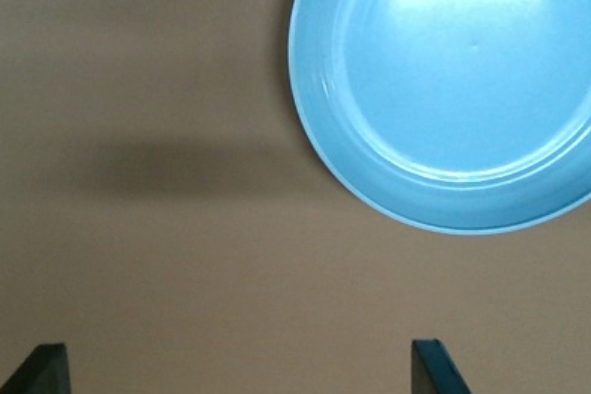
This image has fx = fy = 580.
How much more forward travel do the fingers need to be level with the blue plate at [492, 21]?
I'd say 14.6 cm.
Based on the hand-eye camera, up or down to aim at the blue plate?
Go up.
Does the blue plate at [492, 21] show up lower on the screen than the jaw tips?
No.
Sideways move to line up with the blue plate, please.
For the blue plate: 12.1 cm right.
